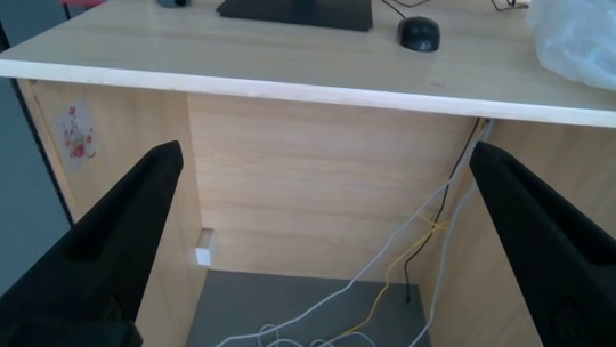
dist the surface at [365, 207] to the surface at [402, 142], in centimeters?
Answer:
23.1 cm.
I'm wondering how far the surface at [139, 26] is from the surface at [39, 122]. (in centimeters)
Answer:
16.7 cm.
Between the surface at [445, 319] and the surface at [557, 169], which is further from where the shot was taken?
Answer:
The surface at [445, 319].
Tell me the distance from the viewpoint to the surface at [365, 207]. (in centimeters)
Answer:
105.7 cm.
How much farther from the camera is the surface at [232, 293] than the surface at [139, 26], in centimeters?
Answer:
71.9 cm.
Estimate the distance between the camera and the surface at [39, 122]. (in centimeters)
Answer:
41.9 cm.
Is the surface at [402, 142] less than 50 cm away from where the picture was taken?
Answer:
No.
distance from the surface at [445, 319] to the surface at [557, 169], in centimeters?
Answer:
57.0 cm.
